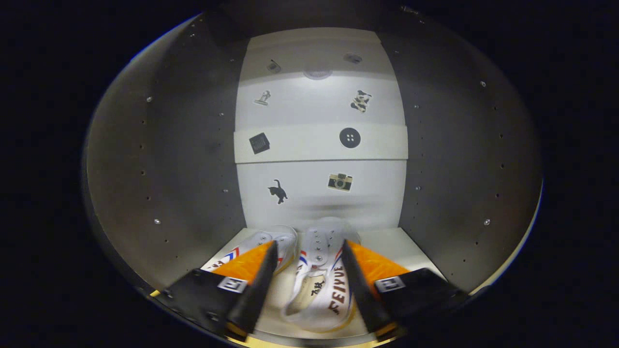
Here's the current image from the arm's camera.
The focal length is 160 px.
Of the point at <283, 171> and the point at <417, 252>, which lies nearer to the camera?
Answer:
The point at <417, 252>.
Would you say the point at <248, 206> or the point at <336, 107> is farther from the camera?
Answer:
The point at <248, 206>.
What's the as-the-crow-flies distance from the point at <283, 171> to the point at <248, 206>?
Answer:
Roughly 11.6 centimetres.
